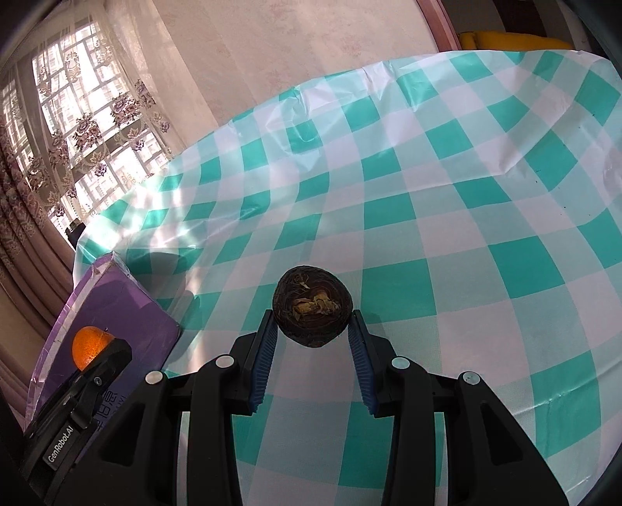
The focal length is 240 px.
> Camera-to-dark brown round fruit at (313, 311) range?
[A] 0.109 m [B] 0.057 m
[A] 0.109 m
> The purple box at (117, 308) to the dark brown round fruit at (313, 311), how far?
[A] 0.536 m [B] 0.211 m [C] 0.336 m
[B] 0.211 m
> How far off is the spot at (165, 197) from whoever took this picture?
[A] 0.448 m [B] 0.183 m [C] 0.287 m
[A] 0.448 m
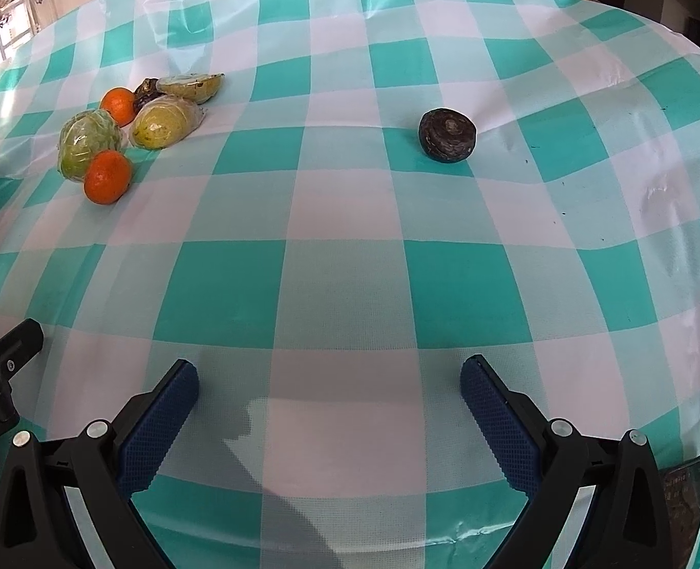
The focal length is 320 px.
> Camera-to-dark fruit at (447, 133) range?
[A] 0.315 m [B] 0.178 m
[B] 0.178 m
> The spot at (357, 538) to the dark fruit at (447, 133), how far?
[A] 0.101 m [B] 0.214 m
[B] 0.214 m
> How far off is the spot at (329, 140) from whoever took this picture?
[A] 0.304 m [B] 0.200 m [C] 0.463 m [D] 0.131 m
[B] 0.200 m
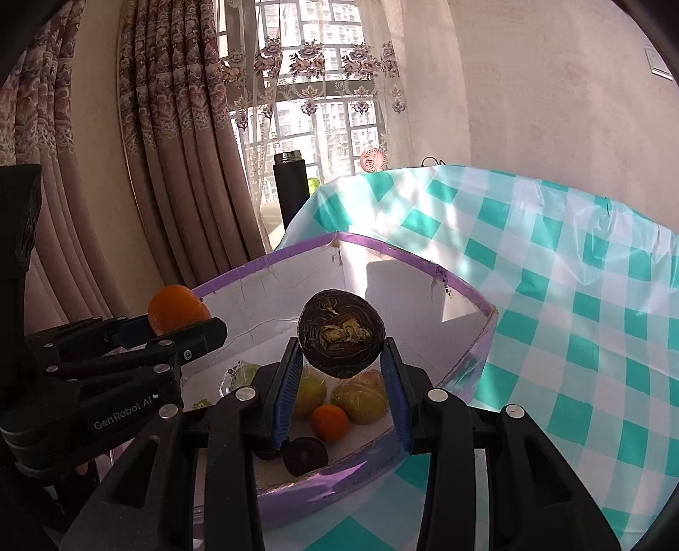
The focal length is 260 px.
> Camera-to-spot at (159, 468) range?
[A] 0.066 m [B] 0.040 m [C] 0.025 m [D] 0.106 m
[B] 0.040 m
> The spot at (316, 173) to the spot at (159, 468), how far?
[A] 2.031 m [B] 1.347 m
[B] 1.347 m
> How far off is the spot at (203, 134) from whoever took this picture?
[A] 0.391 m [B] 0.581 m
[B] 0.581 m
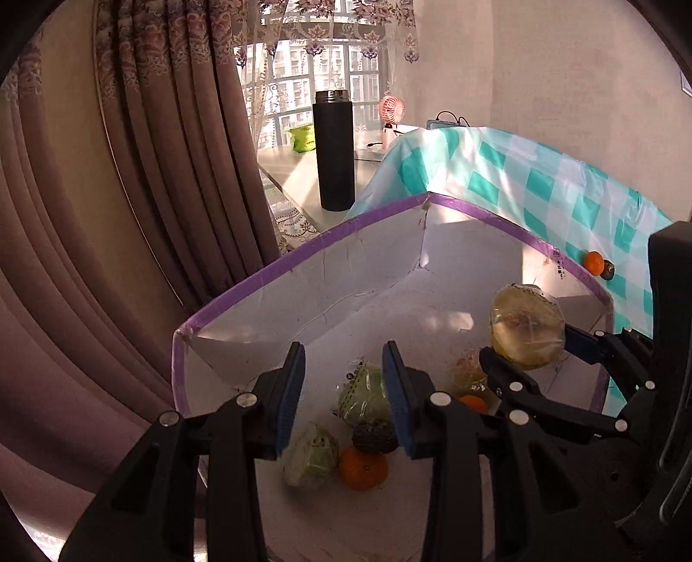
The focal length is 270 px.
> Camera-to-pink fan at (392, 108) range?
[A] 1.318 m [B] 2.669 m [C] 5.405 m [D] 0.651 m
[D] 0.651 m
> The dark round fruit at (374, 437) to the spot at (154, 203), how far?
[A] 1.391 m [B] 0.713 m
[B] 0.713 m
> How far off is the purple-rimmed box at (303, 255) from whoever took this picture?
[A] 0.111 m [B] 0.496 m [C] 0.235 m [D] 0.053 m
[C] 0.235 m
